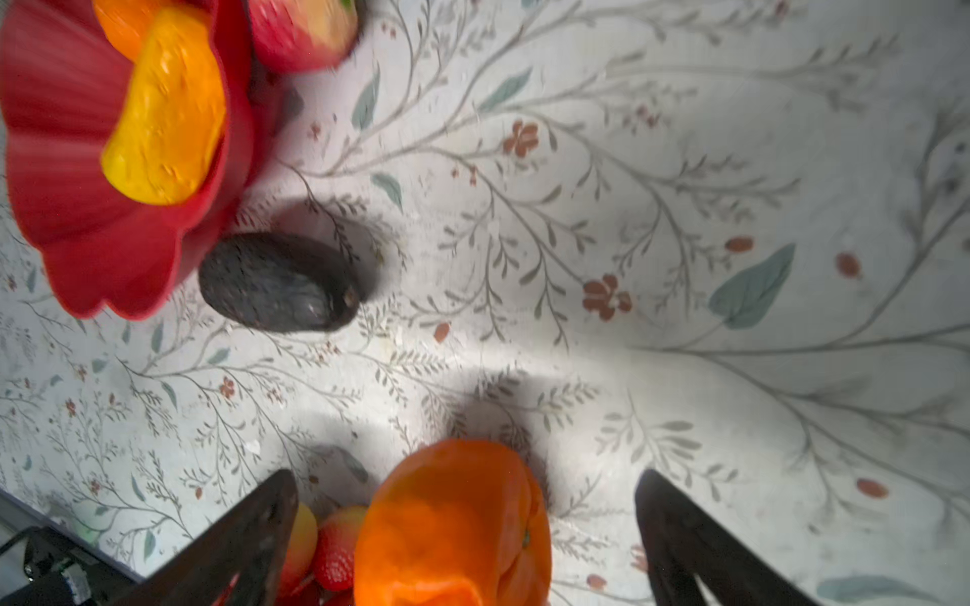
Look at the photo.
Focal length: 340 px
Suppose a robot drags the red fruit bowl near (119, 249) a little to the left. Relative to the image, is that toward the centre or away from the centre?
away from the centre
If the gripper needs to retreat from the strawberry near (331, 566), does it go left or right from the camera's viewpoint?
right
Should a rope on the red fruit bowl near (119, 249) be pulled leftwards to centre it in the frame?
no
